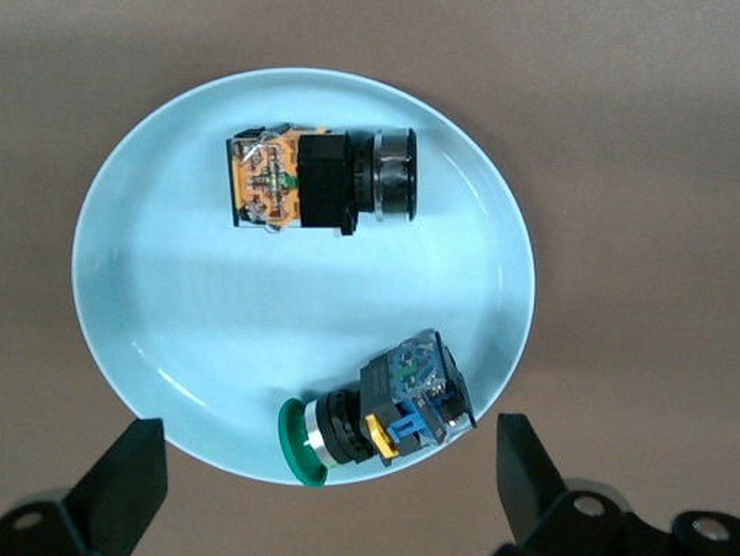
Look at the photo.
### Starting from the orange switch seen at (x=315, y=182), which way in the image do you go to reach the pale blue plate seen at (x=177, y=295): up or down?
down

### Which direction, right or left, takes the gripper closer to the green-capped switch seen at (x=373, y=420)?
right

### left or right: which way must the pale blue plate seen at (x=177, y=295) shift to be centred horizontally in the frame?
right

### Which way in the image, up or down, should the robot move the orange switch seen at (x=315, y=182) to put it at the green-capped switch seen at (x=373, y=420)?
down

### Imagine someone sliding the orange switch seen at (x=315, y=182) over to the pale blue plate seen at (x=177, y=295). Right or left, in the image?
left

### With a forward move of 9.2 cm, do the fingertips end up short of where they'd be level with the orange switch seen at (x=315, y=182)?
nope

